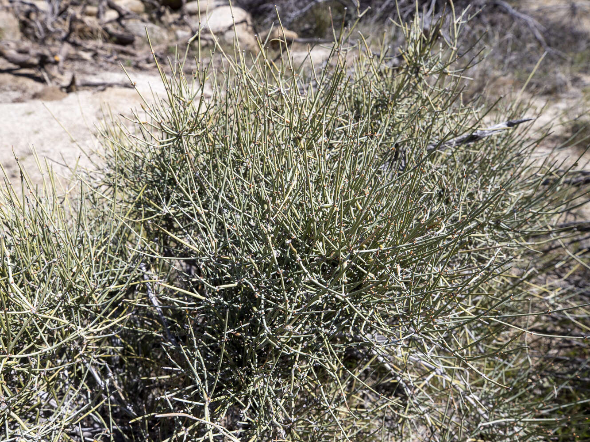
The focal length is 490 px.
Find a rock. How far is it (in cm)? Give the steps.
Pixel: (227, 27)
Opposite edges: (201, 11), (257, 42)
Size in the image = sqrt((257 - 201)**2 + (42 - 11)**2) = 64 px
Physical size ~ 31.6 cm
Depth = focal length * physical size / size in the image = 490 * 31.6 / 64 = 241.9 cm
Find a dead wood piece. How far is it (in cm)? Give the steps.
Pixel: (476, 135)
Opposite edges: (427, 150), (531, 118)
Size in the image = sqrt((531 - 427)**2 + (150 - 118)**2) = 109 px
Physical size ~ 20.9 cm
Depth = focal length * physical size / size in the image = 490 * 20.9 / 109 = 94.0 cm
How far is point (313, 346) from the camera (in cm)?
75.6
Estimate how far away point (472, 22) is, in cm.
231.3
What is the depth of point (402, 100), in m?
0.973
